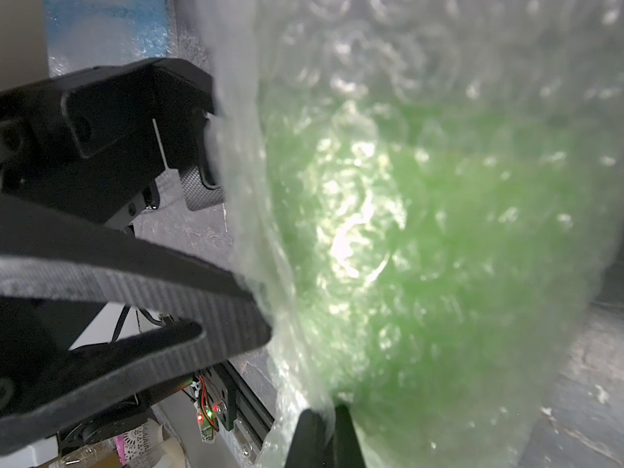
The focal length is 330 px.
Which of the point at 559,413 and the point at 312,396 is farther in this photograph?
the point at 559,413

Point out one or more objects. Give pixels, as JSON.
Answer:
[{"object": "bubble wrap", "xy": [422, 96]}]

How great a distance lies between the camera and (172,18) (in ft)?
0.919

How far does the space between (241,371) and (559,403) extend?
0.941 ft

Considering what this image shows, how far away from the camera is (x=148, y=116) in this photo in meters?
0.142

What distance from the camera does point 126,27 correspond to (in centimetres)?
27.2

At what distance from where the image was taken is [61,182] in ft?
0.354

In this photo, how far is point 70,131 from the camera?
10.7 centimetres

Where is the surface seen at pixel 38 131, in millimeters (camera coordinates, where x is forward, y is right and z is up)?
(105, -84, 29)

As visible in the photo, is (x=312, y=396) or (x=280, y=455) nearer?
(x=312, y=396)

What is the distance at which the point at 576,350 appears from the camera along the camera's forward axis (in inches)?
4.20

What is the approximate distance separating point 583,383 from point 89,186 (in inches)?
7.10

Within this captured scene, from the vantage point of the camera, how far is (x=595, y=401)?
106mm

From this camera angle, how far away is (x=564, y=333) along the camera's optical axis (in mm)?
108

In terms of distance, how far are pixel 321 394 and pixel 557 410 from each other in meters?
0.092

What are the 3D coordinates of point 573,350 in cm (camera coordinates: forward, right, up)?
(10.8, 8.8, -3.7)

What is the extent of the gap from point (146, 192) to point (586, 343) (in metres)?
0.179
